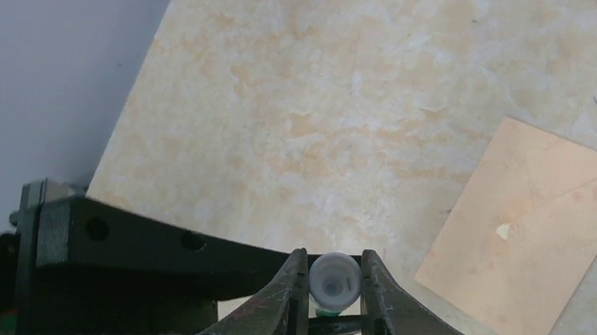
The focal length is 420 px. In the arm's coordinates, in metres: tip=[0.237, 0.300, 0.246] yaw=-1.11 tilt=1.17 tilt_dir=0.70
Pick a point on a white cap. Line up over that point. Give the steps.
White cap: at (335, 276)
Where the gripper would land: (472, 284)
Gap right in the image ≈ 0.010 m, after correcting for the viewing angle (in raw pixels, the point is left of the landing spot)
Gap up in the image ≈ -0.008 m
Image right, in the arm's axes = (cos(yaw), sin(yaw)) = (cos(-1.11), sin(-1.11)) = (0.445, -0.896)
Image up, in the arm's axes = (-sin(yaw), cos(yaw)) = (0.896, 0.445)
Move = gap right × image right + gap up × image up = 0.010 × (0.445, -0.896) + (-0.008) × (0.896, 0.445) = (-0.003, -0.013) m
New position = tip + move = (0.237, 0.300) + (-0.003, -0.013) = (0.234, 0.287) m
Length of the move = √((-0.003)² + (-0.013)²) = 0.013 m
Lined up already (within 0.02 m)? 0.013 < 0.02, so yes
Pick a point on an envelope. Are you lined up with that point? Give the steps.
Envelope: at (548, 192)
Where the gripper would land: (472, 284)
Gap right in the image ≈ 0.064 m
Gap up in the image ≈ 0.071 m
Image right, in the arm's axes = (cos(yaw), sin(yaw)) = (cos(-1.11), sin(-1.11)) = (0.445, -0.896)
Image up, in the arm's axes = (-sin(yaw), cos(yaw)) = (0.896, 0.445)
Move = gap right × image right + gap up × image up = 0.064 × (0.445, -0.896) + 0.071 × (0.896, 0.445) = (0.092, -0.026) m
New position = tip + move = (0.237, 0.300) + (0.092, -0.026) = (0.329, 0.274) m
Length of the move = √(0.092² + (-0.026)²) = 0.096 m
Lined up (within 0.02 m)? 0.096 ≥ 0.02, so no
